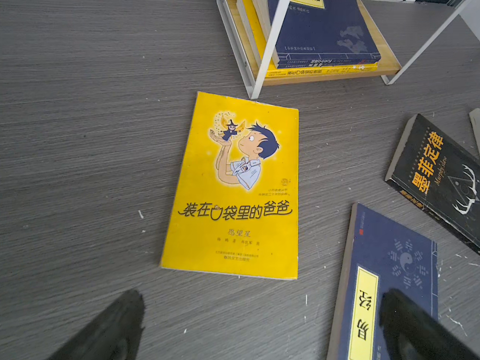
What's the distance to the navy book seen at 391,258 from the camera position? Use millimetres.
roughly 324 millimetres
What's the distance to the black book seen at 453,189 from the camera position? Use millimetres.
roughly 394 millimetres
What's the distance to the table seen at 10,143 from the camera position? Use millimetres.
roughly 268 millimetres
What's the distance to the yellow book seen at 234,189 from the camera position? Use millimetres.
roughly 301 millimetres
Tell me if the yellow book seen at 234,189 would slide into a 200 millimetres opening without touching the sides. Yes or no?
yes
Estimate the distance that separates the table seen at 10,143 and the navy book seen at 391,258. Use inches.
roughly 18.3 inches
